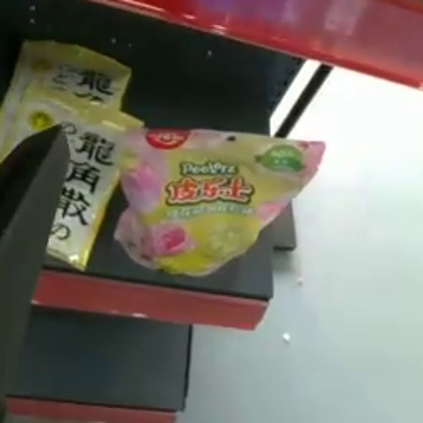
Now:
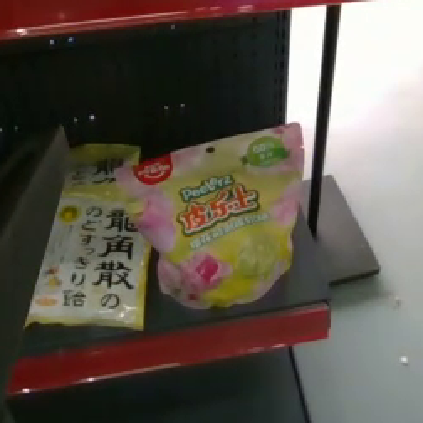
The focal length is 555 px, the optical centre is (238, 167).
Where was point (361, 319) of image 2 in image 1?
hidden
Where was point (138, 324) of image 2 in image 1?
[81, 263]
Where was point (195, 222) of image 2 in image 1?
[182, 195]
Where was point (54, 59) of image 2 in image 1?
out of view
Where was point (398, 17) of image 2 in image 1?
hidden
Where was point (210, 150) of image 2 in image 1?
[231, 139]
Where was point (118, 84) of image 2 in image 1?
hidden
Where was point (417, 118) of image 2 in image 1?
[376, 118]
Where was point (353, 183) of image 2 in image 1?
hidden
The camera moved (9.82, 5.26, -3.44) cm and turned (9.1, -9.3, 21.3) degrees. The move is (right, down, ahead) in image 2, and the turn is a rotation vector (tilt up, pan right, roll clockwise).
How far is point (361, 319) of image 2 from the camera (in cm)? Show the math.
In image 1: hidden, so can't triangulate
Depth ≈ 107.2 cm
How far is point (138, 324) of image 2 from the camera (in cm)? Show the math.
In image 1: (81, 263)
Lens distortion: small
Corrected for the turn = (81, 263) rotated by (-9.1, 9.3, -21.3) degrees = (230, 387)
Disparity in x = 230 − 138 = 92 px
Pixels from centre = 230 − 238 = -8 px
Depth = (focal length × move right − pixels from centre × move ahead) ÷ disparity = (555 × 9.82 − (-8) × (-3.44)) ÷ 92 = (5450.1 − 27.52) ÷ 92 = 5422.58 ÷ 92 = 58.9 cm
